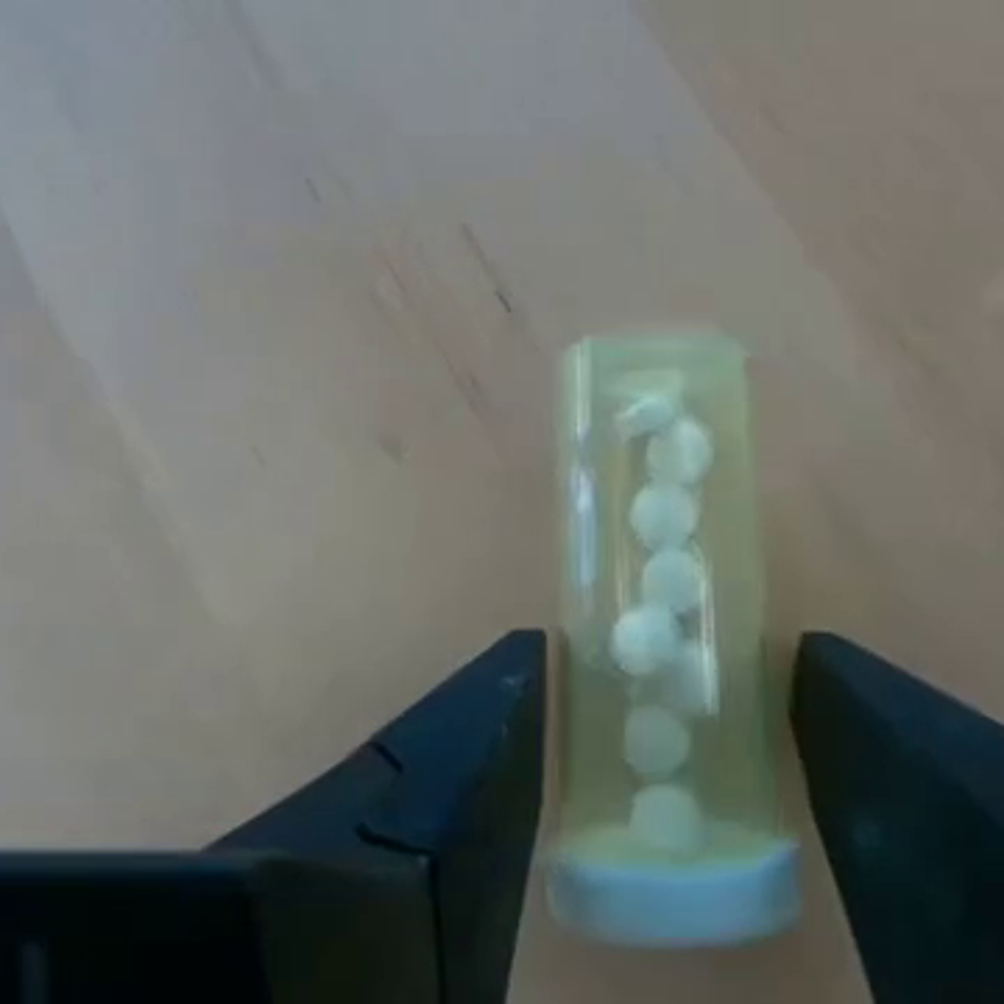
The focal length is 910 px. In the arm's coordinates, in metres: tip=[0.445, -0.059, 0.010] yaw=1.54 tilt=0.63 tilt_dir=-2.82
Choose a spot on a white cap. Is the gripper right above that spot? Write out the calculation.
White cap: pixel (662, 893)
Where the gripper would land: (671, 669)
Gap right in the picture: about 0.001 m
Gap up in the picture: about -0.024 m
Picture right, in the arm's axes = (cos(yaw), sin(yaw)) = (cos(1.54), sin(1.54)) = (0.031, 1.000)
Picture up, in the arm's axes = (-sin(yaw), cos(yaw)) = (-1.000, 0.031)
Move = gap right * picture right + gap up * picture up = 0.001 * (0.031, 1.000) + (-0.024) * (-1.000, 0.031) = (0.024, 0.000) m
Goal = tip + move = (0.445, -0.059) + (0.024, 0.000) = (0.469, -0.059) m
Distance to move = sqrt(0.024^2 + 0.000^2) = 0.024 m
Lined up (within 0.02 m)? 0.024 >= 0.02, so no
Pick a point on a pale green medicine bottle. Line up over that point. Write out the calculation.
Pale green medicine bottle: pixel (659, 559)
Where the gripper would land: (671, 669)
Gap right in the picture: about 0.001 m
Gap up in the picture: about 0.011 m
Picture right, in the arm's axes = (cos(yaw), sin(yaw)) = (cos(1.54), sin(1.54)) = (0.031, 1.000)
Picture up, in the arm's axes = (-sin(yaw), cos(yaw)) = (-1.000, 0.031)
Move = gap right * picture right + gap up * picture up = 0.001 * (0.031, 1.000) + 0.011 * (-1.000, 0.031) = (-0.011, 0.001) m
Goal = tip + move = (0.445, -0.059) + (-0.011, 0.001) = (0.434, -0.058) m
Distance to move = sqrt((-0.011)^2 + 0.001^2) = 0.011 m
Lined up to begin with (within 0.02 m)? 0.011 < 0.02, so yes
